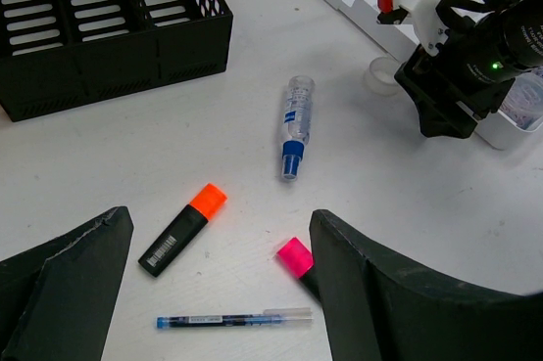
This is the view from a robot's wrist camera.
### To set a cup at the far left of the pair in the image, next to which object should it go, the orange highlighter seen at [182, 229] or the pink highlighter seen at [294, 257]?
The orange highlighter

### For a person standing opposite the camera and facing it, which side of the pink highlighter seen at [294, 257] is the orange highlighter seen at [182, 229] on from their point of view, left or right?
Right

